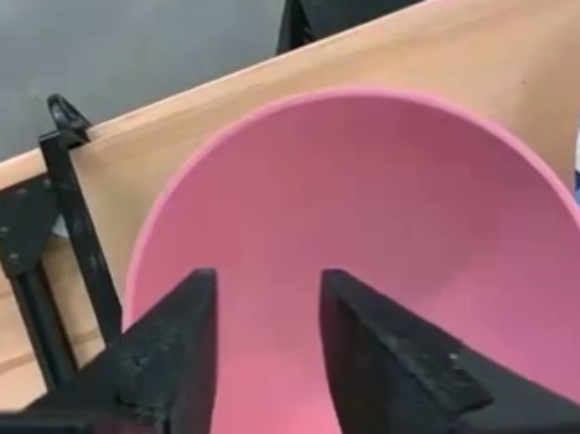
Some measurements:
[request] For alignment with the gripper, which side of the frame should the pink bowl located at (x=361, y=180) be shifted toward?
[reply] Left
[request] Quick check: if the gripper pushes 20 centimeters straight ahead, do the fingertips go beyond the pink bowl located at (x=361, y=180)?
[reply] Yes
